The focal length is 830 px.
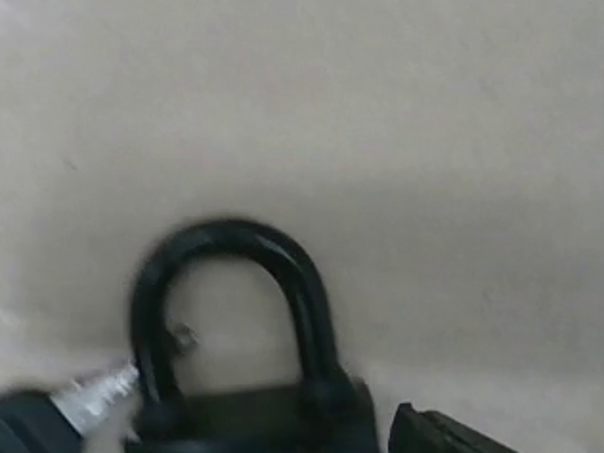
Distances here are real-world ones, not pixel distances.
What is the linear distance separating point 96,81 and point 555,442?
0.13 meters

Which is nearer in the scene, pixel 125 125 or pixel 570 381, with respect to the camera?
pixel 125 125

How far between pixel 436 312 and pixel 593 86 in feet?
0.18

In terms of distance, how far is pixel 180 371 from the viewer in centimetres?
18.1

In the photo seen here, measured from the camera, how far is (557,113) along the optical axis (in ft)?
0.58

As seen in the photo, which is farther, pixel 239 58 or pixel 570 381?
pixel 570 381

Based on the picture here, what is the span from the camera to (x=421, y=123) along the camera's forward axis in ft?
0.57

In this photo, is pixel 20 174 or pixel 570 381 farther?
pixel 570 381

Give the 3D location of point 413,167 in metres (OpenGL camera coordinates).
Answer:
(0.022, 0.012, -0.176)

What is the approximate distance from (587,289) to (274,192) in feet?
0.23

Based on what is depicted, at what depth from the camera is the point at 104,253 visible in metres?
0.18

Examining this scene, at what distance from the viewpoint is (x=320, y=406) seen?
167mm

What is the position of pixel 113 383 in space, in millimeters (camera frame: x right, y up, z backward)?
(-42, -35, -181)

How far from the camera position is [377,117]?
17.3cm

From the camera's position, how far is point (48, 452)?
18.0 cm

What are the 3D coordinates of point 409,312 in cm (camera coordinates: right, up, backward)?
(2.2, -1.9, -18.4)

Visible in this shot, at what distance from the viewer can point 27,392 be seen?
0.18 metres

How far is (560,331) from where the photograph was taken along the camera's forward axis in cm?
18.7

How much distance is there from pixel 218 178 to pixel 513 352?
74mm

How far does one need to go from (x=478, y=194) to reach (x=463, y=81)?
0.076 ft

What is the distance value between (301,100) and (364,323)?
50mm
